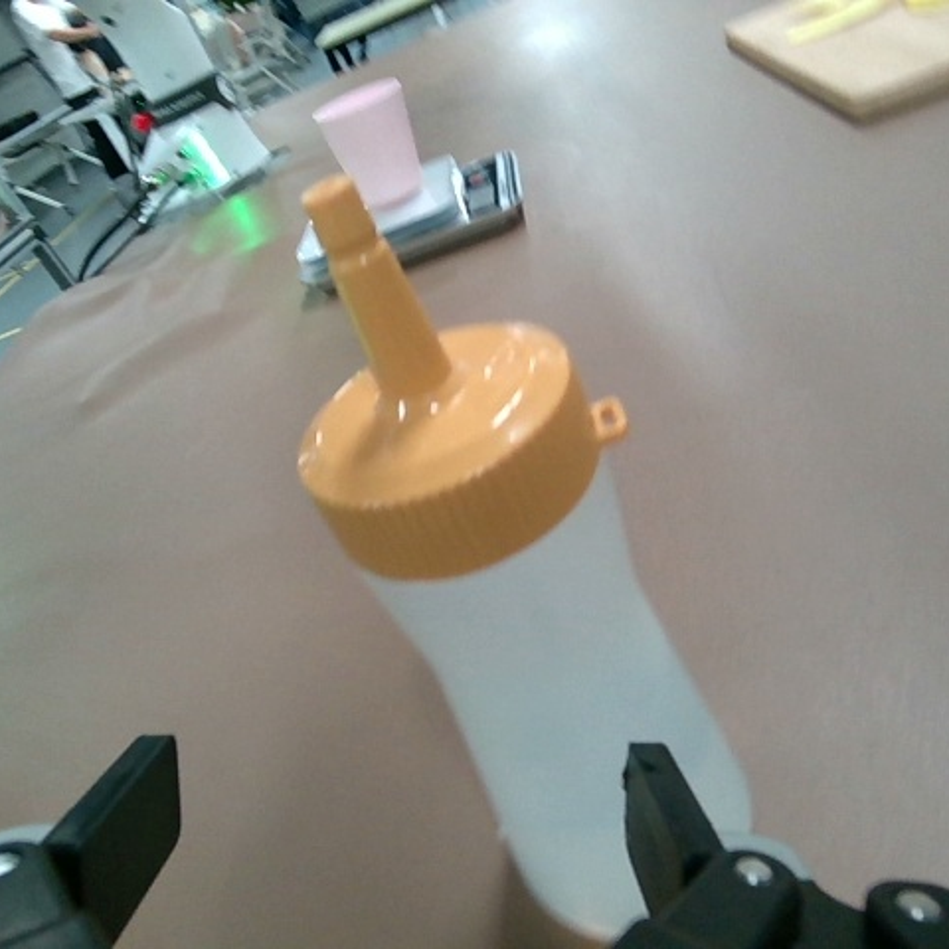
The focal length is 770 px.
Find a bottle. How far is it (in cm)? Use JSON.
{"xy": [451, 465], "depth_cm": 11.7}
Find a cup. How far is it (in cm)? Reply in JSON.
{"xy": [364, 123], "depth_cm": 61.4}
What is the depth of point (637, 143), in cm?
66.4
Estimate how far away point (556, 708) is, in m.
0.15
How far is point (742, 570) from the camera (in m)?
0.28
